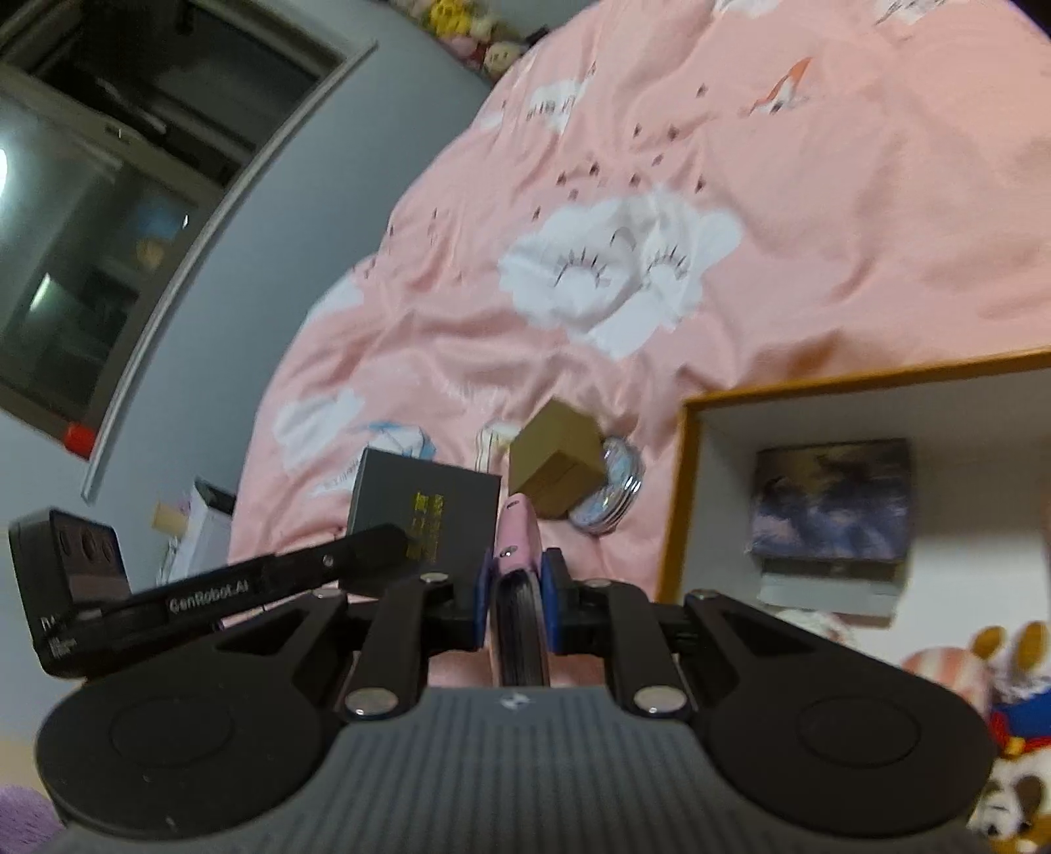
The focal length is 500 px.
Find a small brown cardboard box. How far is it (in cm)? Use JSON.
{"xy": [559, 467], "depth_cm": 32.8}
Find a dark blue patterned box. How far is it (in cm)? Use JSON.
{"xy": [831, 519], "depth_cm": 20.2}
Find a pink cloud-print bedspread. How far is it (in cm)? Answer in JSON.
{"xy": [657, 198], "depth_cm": 38.2}
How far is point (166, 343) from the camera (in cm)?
110.9
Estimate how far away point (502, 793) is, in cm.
4.2
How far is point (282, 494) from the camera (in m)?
0.471
